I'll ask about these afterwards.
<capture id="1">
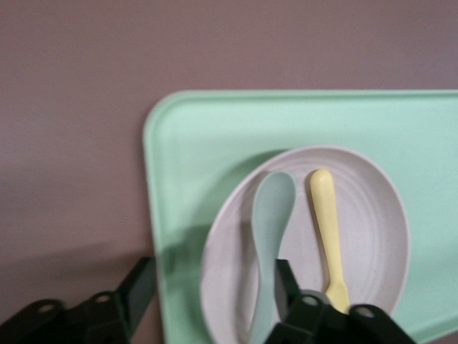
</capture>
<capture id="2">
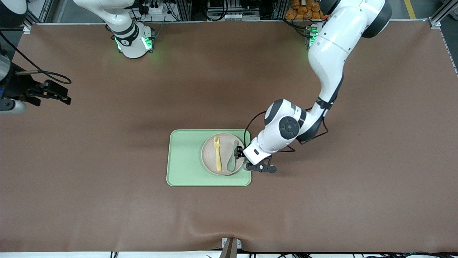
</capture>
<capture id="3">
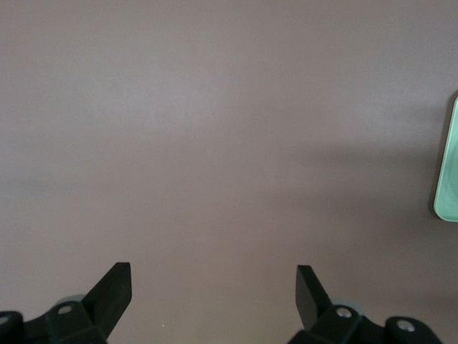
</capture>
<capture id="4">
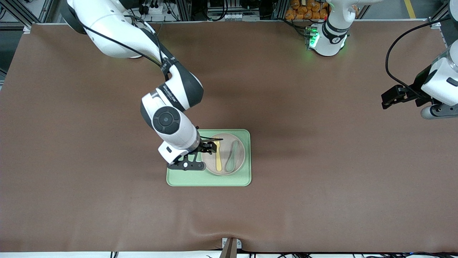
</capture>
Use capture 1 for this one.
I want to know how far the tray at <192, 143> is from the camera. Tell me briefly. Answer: The depth is 21.0 cm.
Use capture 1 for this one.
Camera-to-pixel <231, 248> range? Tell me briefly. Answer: Somewhere near 21.2 cm.
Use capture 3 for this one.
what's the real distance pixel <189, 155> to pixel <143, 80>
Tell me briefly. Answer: That's roughly 17.7 cm.
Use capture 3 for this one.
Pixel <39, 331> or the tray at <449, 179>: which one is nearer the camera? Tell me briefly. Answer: Pixel <39, 331>.
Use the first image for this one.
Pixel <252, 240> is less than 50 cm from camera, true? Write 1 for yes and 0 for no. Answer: 1
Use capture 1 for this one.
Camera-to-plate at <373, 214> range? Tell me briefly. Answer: It's roughly 25.4 cm from the lens.
